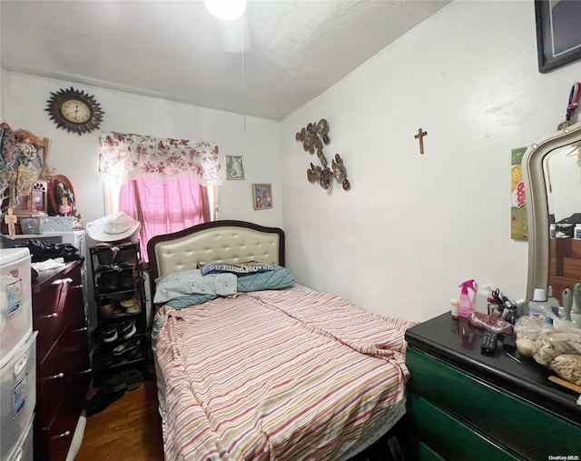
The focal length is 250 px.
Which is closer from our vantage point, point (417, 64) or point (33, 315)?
point (33, 315)

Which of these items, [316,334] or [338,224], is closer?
[316,334]

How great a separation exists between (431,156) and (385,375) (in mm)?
1294

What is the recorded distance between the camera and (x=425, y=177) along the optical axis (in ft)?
5.40

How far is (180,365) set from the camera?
4.41ft

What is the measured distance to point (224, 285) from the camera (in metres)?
2.38

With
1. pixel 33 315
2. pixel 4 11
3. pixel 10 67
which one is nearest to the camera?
pixel 33 315

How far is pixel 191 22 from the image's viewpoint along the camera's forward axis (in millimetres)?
1480

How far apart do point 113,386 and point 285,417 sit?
1765 millimetres

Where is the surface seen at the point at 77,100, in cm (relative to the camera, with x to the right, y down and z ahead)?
(-181, -110, 216)

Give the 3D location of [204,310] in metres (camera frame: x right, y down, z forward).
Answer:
(-0.71, 0.66, 2.10)

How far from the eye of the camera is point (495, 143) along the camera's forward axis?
1.31 metres

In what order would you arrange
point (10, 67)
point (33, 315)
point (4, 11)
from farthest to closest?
point (10, 67)
point (4, 11)
point (33, 315)

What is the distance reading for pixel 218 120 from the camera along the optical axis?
280 cm

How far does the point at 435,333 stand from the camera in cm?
119

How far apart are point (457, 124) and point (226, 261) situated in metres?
2.29

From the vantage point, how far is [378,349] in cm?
135

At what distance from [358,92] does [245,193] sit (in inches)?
62.0

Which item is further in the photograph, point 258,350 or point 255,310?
point 255,310

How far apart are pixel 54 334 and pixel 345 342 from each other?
4.99ft

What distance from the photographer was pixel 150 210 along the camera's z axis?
2.52 meters

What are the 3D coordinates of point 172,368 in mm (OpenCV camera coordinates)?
(-610, 715, 1318)

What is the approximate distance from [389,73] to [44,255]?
2.52m
